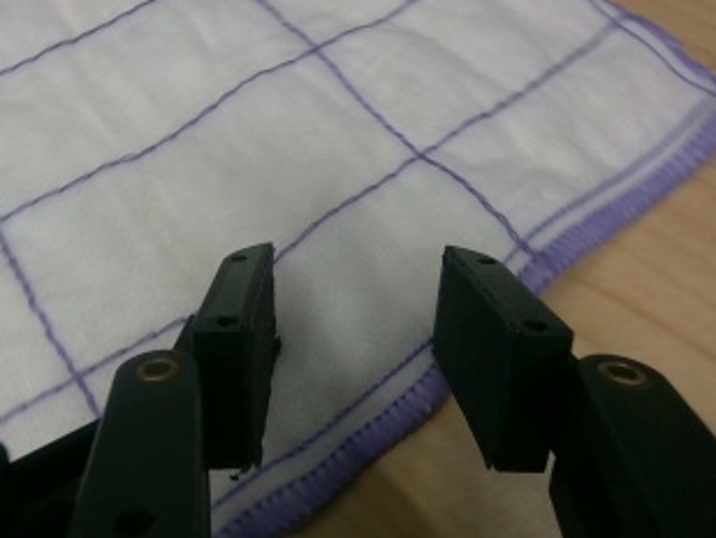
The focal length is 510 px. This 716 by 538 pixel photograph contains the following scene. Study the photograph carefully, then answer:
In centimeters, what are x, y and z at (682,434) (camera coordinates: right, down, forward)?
(3.6, 1.8, 6.0)

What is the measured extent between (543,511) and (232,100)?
121mm

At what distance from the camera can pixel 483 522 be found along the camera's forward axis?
10.0cm

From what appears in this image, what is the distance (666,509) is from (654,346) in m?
0.082

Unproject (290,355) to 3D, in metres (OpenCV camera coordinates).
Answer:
(-0.015, 0.019, 0.109)

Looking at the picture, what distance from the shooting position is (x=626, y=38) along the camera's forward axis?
6.55 inches

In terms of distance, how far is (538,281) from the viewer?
0.403ft

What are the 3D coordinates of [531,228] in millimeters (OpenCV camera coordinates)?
(42, -10, 128)

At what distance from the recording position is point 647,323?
12.4 centimetres

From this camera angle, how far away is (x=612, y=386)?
67 mm

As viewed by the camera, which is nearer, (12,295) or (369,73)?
(12,295)

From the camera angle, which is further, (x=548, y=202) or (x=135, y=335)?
(x=548, y=202)

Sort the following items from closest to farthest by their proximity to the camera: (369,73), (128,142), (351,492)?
(351,492) < (128,142) < (369,73)

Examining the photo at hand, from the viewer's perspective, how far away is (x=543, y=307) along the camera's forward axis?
0.077m

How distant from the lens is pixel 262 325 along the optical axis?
0.080 meters

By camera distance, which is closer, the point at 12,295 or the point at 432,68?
the point at 12,295

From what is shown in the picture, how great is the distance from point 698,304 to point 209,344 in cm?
11.8

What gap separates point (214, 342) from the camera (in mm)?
68

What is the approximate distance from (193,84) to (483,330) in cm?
10.6

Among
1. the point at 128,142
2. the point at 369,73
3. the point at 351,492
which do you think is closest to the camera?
the point at 351,492

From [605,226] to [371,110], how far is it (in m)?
0.067

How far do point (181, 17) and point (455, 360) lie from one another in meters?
0.135

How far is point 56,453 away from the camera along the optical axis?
57 mm
